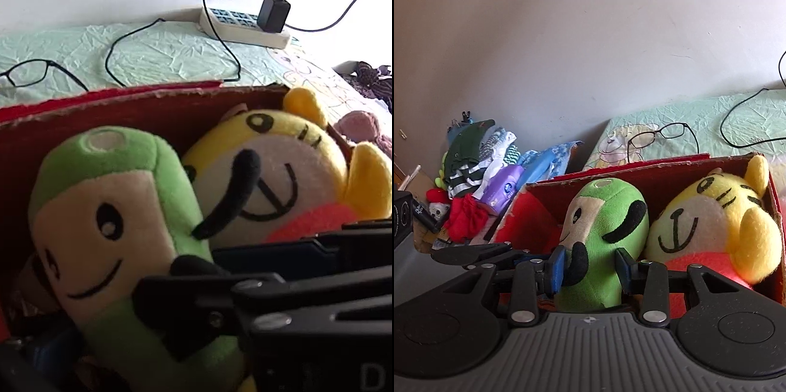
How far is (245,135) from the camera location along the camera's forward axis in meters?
0.190

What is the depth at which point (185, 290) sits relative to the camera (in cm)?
10.2

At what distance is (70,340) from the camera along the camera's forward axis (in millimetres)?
116

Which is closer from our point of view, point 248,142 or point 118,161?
point 118,161

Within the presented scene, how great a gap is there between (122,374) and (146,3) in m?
0.604

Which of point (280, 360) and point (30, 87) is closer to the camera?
point (280, 360)

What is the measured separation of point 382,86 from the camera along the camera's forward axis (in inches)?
37.37

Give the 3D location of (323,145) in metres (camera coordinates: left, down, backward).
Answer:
(-0.067, -0.027, -0.180)

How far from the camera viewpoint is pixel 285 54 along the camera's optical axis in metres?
0.633

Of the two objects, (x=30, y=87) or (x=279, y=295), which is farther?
(x=30, y=87)

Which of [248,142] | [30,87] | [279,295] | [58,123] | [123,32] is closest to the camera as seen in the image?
[279,295]

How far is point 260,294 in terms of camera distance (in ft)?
0.268

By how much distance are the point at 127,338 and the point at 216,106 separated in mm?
147

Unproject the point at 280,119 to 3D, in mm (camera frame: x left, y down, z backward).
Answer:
(-46, -43, -192)

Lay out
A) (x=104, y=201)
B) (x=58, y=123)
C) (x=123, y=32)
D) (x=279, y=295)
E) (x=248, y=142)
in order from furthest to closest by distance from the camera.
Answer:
(x=123, y=32) → (x=248, y=142) → (x=58, y=123) → (x=104, y=201) → (x=279, y=295)

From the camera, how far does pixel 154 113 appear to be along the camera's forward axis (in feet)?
0.635

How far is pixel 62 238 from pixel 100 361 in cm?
4.9

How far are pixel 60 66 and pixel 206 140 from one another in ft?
1.046

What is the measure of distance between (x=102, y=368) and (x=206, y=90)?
0.157 meters

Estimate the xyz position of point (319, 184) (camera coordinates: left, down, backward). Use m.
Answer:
(-0.060, -0.007, -0.170)

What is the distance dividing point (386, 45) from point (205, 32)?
77.5 cm

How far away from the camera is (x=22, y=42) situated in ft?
1.498

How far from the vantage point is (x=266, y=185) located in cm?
17.0
